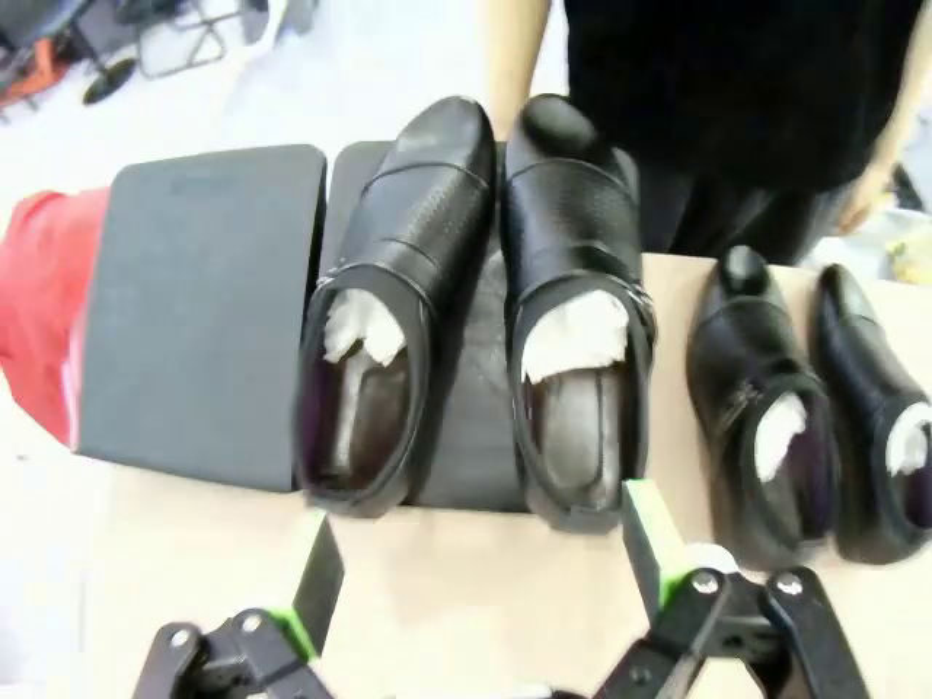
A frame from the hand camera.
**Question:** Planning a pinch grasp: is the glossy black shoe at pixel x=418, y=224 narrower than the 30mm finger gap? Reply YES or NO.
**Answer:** NO

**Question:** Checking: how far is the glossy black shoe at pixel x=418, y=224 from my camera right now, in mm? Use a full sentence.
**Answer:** The glossy black shoe at pixel x=418, y=224 is at a depth of 273mm.

